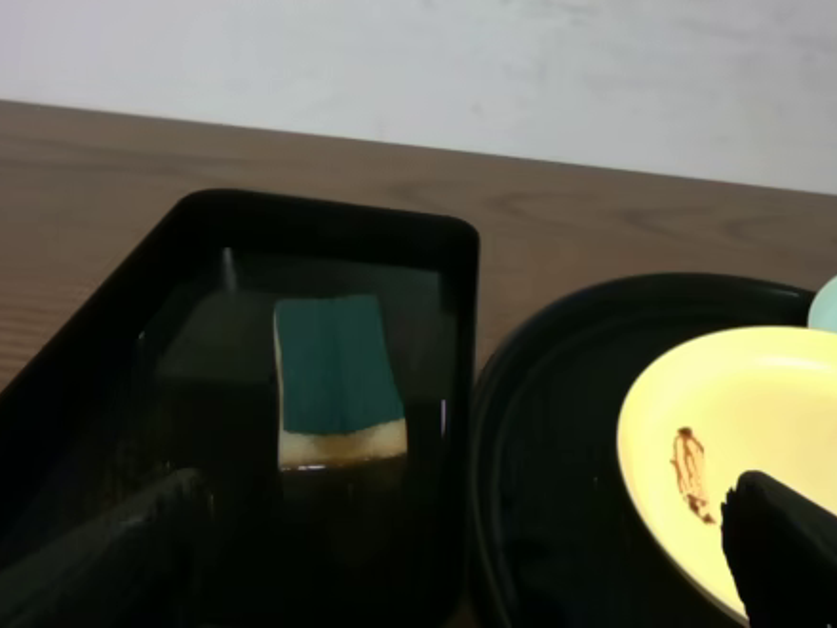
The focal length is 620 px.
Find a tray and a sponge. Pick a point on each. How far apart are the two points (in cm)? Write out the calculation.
Tray: at (573, 569), depth: about 25.1 cm
Sponge: at (341, 402), depth: about 27.5 cm
Offset across the image: about 11.8 cm
Depth offset = 27.5 - 25.1 = 2.4 cm
Distance = sqrt(offset across the image^2 + depth offset^2) = sqrt(11.8^2 + 2.4^2) = 12.0 cm
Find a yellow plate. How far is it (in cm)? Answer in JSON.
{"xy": [798, 402], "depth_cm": 32.3}
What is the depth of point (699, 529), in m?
0.263
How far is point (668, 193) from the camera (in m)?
0.576
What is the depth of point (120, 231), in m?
0.416
